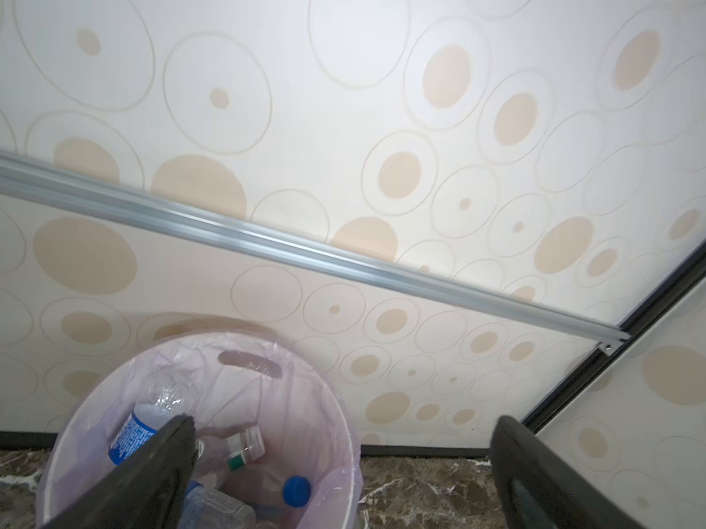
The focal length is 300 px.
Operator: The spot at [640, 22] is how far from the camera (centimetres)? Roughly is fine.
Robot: Estimated at 36 cm.
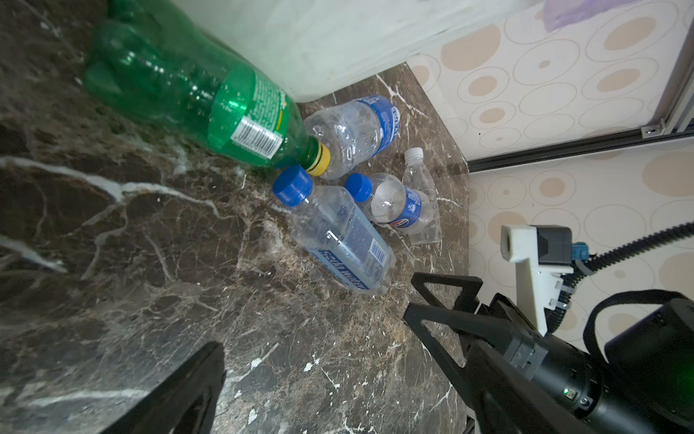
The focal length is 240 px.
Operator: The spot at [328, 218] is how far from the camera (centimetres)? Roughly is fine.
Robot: Estimated at 21 cm.
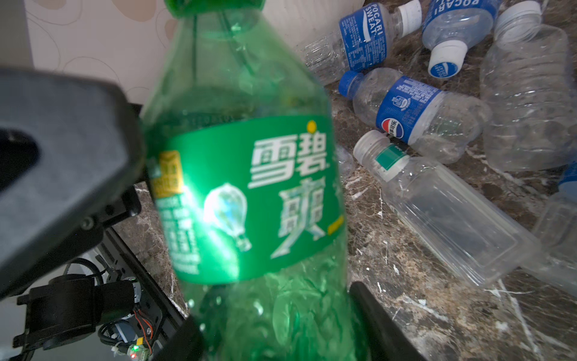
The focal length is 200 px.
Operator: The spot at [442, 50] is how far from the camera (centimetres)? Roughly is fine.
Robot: Estimated at 21 cm.
